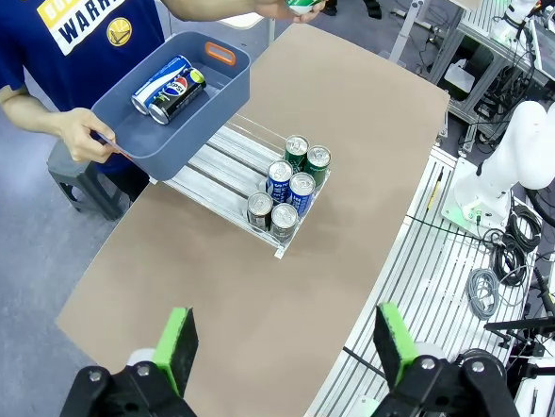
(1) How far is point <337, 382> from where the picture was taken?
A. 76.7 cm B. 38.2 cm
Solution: A. 76.7 cm
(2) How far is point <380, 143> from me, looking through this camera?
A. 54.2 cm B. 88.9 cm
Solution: B. 88.9 cm
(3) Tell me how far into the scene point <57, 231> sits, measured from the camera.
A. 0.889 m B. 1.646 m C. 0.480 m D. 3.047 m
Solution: B. 1.646 m
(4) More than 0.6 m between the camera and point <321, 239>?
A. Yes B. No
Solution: A. Yes
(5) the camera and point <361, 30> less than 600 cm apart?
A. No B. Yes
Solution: B. Yes
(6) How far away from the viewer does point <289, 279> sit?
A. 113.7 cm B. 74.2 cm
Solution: B. 74.2 cm
